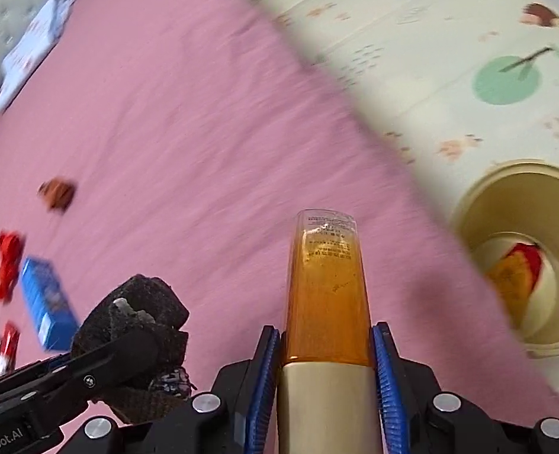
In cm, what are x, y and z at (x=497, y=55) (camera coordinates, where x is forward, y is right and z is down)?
(80.1, 59.0, -49.4)

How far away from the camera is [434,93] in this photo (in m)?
0.85

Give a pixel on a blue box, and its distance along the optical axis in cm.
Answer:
(46, 302), 41.2 cm

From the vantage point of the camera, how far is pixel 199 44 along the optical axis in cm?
49.4

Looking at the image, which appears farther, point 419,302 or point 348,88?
point 348,88

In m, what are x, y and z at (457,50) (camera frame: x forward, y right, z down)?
(0.863, 0.492, -0.518)

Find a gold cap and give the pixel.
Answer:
[329, 428]

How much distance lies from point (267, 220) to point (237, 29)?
0.32 metres

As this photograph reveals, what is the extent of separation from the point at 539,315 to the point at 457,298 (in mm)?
522

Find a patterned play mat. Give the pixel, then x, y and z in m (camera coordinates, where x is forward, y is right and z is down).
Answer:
[503, 42], at (0.803, 0.623, -0.548)

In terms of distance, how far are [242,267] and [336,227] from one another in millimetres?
178

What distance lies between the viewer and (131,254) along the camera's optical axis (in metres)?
0.40

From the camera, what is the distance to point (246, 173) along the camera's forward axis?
0.36 m

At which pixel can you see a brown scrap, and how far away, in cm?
(58, 194), 50.3 cm

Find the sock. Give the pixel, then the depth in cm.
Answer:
(147, 308), 17.1 cm

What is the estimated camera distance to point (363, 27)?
1.04m

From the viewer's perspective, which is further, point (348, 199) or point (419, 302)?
point (348, 199)

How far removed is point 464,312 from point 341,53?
1.02 metres

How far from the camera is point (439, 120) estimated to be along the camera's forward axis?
0.82 meters

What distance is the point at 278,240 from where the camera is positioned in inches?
12.38

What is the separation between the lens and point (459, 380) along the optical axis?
0.21 m

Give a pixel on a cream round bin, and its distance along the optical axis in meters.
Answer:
(545, 255), 0.595 meters

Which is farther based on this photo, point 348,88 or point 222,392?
point 348,88
